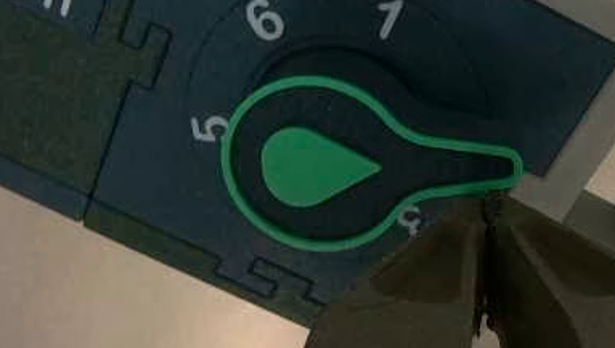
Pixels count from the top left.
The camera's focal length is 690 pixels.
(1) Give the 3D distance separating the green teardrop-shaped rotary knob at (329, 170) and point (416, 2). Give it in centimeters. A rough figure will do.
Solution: 4 centimeters
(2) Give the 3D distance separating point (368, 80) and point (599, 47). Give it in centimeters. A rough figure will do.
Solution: 5 centimeters
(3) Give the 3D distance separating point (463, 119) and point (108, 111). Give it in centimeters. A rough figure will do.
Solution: 9 centimeters
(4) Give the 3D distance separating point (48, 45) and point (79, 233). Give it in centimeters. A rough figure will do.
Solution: 16 centimeters
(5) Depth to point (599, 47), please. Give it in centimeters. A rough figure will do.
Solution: 14 centimeters
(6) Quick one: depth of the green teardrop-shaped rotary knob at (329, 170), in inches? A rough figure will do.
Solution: 6 inches
